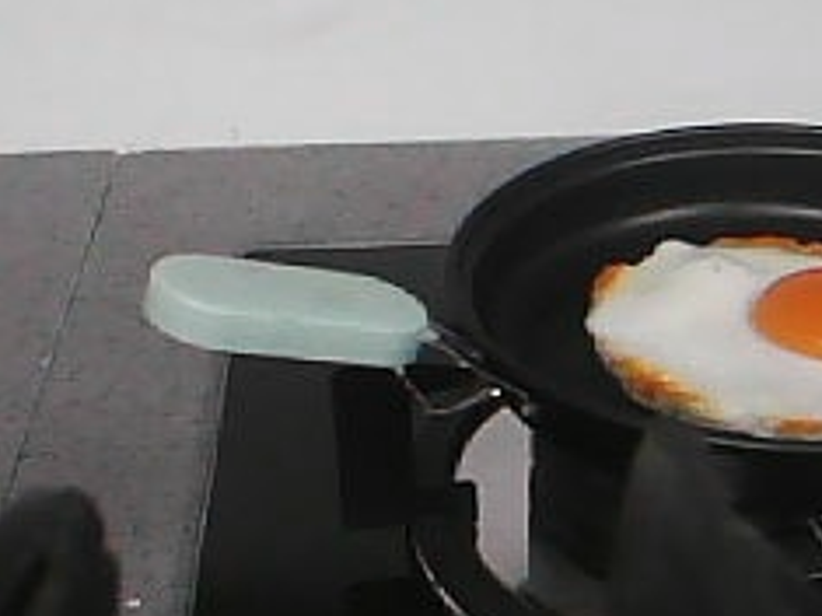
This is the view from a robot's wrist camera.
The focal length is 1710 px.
To tow the pale green handle toward the nearer side edge of the picture, do you pull it left?

yes

Looking at the front of a transparency of this image, is the pale green handle on the right or left of the fried egg seen at x=743, y=334?

left

